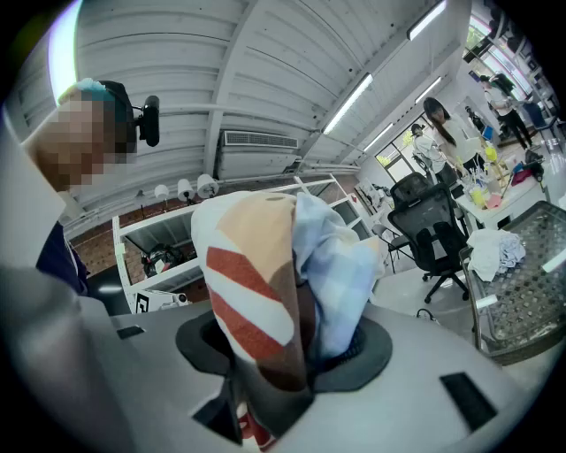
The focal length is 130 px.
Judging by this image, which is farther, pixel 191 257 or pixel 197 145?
pixel 197 145

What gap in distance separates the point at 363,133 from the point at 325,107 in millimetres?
1963

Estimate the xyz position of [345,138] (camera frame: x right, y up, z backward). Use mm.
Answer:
(1614, 2324, -2979)

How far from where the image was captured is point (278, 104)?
1439 millimetres

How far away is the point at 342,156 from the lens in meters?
3.654

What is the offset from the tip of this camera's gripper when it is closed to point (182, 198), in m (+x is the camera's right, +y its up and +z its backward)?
(-0.915, 0.305, -0.924)

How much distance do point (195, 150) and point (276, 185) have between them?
4.703ft

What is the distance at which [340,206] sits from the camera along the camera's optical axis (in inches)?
95.85

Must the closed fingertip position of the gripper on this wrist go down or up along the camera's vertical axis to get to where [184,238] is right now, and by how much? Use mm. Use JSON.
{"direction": "down", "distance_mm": 73}

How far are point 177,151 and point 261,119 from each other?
1191mm

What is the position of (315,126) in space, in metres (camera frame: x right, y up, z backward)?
(0.586, 1.877, -2.150)

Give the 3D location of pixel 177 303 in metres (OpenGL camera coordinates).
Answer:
(-0.195, -0.140, -0.185)

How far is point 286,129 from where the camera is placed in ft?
6.360

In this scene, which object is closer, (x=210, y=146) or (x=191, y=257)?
(x=191, y=257)

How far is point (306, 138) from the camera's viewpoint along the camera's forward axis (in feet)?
7.747

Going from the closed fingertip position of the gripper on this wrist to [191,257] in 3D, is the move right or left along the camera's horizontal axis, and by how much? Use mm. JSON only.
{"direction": "left", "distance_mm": 643}

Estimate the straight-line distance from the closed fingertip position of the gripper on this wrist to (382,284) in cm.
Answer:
221.6

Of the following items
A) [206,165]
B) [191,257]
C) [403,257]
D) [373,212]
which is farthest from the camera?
[373,212]

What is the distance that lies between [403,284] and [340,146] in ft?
11.856

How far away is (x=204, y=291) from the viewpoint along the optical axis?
44.90 inches

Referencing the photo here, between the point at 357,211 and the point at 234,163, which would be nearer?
the point at 234,163

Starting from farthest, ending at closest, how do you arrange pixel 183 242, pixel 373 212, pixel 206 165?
pixel 373 212 > pixel 206 165 > pixel 183 242

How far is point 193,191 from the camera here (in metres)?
1.073

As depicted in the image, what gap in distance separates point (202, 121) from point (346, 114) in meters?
2.676

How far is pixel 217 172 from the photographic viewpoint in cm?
174.3

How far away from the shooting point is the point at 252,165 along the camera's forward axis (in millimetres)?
1854

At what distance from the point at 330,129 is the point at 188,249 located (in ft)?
8.589
